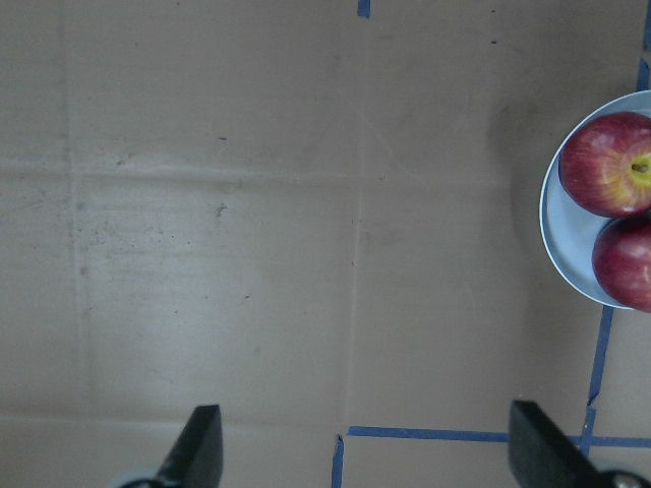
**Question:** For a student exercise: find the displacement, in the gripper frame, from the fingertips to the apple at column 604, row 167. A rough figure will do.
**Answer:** 19 cm to the right, 10 cm up and 19 cm forward in the hand's frame.

